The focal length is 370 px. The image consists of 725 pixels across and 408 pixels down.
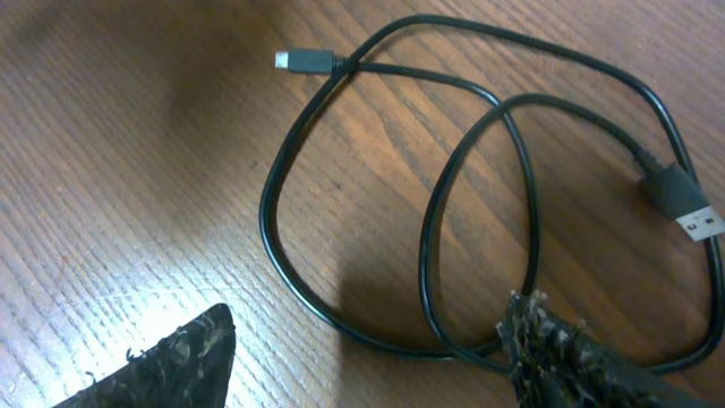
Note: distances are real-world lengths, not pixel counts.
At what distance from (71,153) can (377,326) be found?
155mm

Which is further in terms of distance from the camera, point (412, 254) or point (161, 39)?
point (161, 39)

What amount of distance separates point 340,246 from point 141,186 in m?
0.092

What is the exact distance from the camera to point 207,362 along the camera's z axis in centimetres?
7.8

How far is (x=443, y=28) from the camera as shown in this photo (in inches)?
7.19

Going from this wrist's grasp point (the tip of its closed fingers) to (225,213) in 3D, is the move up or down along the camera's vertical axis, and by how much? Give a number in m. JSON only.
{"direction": "up", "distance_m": 0.030}

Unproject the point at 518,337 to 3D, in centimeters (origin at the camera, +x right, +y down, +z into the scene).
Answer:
(3.6, 3.1, 8.3)

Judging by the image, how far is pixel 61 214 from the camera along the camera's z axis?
0.157 metres

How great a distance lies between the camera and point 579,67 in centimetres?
17.8

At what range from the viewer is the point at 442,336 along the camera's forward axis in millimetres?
144

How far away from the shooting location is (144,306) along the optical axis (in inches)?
5.83

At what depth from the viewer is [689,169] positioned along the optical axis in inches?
6.44

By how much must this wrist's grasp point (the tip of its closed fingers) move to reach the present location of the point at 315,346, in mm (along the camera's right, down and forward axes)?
(-17, 22, 51)

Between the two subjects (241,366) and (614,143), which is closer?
(241,366)

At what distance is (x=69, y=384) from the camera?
141 millimetres

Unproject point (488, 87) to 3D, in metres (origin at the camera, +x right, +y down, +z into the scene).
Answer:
(0.062, -0.055, 0.175)

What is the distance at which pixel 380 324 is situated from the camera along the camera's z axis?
148 mm

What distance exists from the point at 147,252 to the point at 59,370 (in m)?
0.054

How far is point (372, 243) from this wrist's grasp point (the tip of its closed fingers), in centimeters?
6.4

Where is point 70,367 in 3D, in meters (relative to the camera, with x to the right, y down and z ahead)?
(-0.113, 0.065, 0.142)

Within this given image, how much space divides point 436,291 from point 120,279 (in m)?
0.131

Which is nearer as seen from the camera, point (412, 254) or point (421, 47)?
point (412, 254)

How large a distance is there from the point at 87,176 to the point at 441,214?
15.7cm

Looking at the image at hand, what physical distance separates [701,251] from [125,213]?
25.0cm

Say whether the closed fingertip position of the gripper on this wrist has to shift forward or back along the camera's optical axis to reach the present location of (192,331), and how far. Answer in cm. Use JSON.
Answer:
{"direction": "back", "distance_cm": 1.8}
